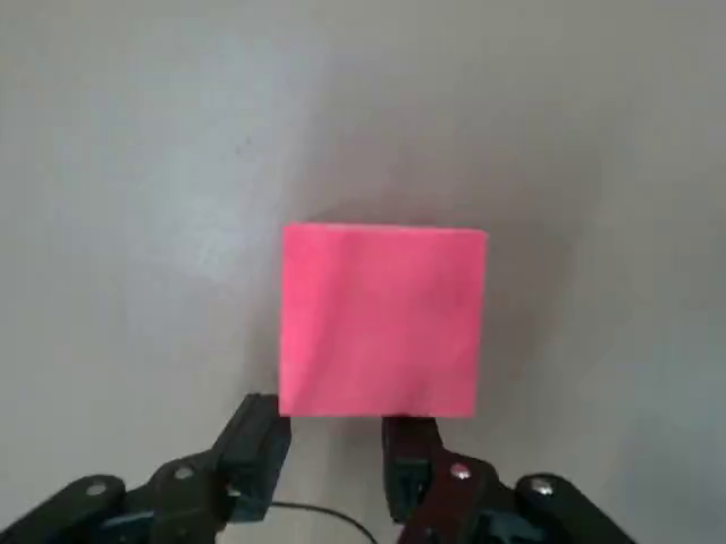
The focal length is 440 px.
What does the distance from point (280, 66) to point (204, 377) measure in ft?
0.448

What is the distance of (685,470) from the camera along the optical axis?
0.712 feet

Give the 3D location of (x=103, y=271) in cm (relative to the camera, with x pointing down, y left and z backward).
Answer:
(-0.2, 11.1, -18.4)

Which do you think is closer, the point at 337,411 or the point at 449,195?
the point at 337,411

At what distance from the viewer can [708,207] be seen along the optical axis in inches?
7.79

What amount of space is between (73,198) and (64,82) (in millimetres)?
46

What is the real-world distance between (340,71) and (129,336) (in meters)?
0.144

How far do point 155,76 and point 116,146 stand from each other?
3.3 cm

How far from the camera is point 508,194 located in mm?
191

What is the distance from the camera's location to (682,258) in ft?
0.659

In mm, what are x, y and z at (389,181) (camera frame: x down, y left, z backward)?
(-40, -10, -187)

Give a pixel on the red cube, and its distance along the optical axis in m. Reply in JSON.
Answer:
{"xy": [383, 321], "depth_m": 0.132}

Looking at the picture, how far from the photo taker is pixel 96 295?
0.186 meters

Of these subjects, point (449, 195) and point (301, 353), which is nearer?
point (301, 353)

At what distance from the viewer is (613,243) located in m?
0.197

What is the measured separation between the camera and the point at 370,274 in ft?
0.425

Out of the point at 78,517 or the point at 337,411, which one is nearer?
the point at 78,517

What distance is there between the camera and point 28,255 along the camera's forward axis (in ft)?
0.596
